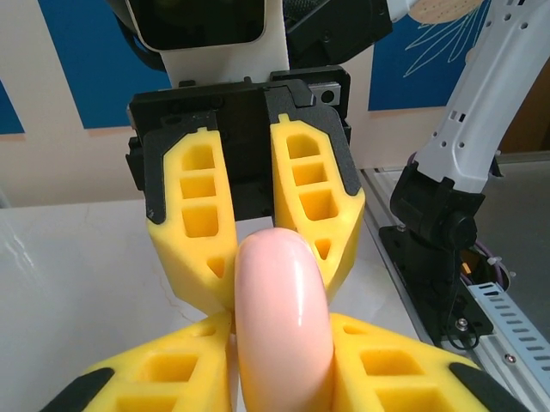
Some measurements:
> If I'm looking through this camera, how far away is the surface at <530, 80> (mm)? Number only.
306
> The case near <282, 300> vs the surface at <103, 51>: is the first one farther from the camera? Answer yes or no.
No.
> Estimate the camera's range to the surface at <146, 355>. Measure in mm. Number only.
67
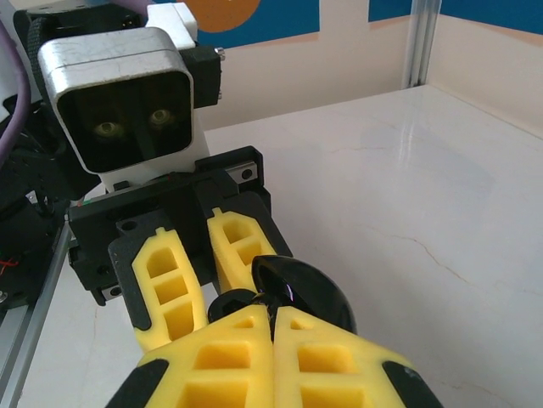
> If I'm looking through this camera, how far away is the black case near <299, 290> (mm)? Number only.
101
> The surface at <358, 253> vs the surface at <291, 206>: is the first one farther from the camera? Answer yes or no.
No.
> Estimate the camera's range to the surface at <482, 266>. Measure in mm. Number only.
340
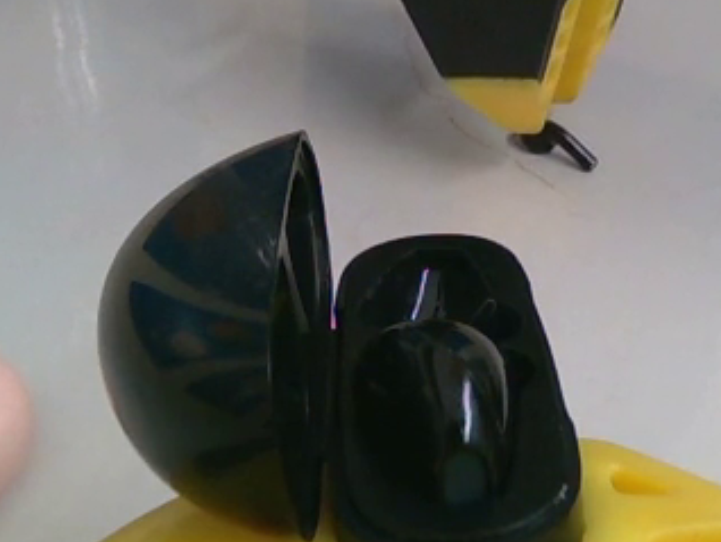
> If I'm looking through this camera, how far away is the black earbud near <563, 148> (mm)? Number only.
333
> The surface at <595, 150> vs the black charging case near <440, 461>: is the first one farther from the camera? Answer yes or no.
Yes.
> Estimate the camera's range to the surface at <656, 87>. Measure in mm. Number only.
389
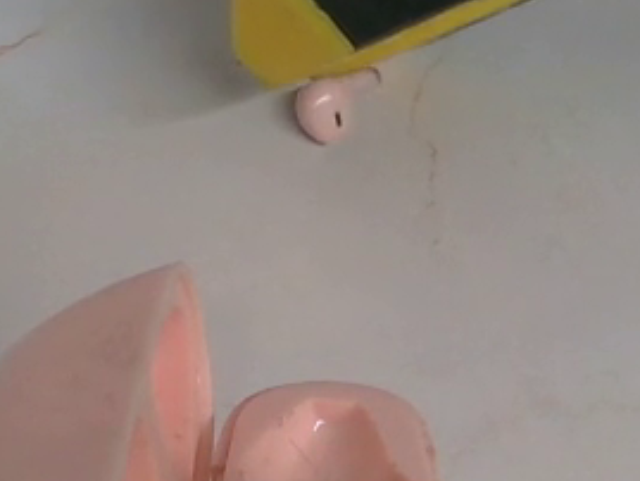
> If I'm looking through this camera, how far away is the surface at <224, 191> (mm)? Number only.
233
> The surface at <298, 313> vs the surface at <20, 3>: is the first one farther from the camera? Answer yes or no.
No.
> Estimate the camera's range to the surface at <141, 163>. Measure in mm. Number only.
232
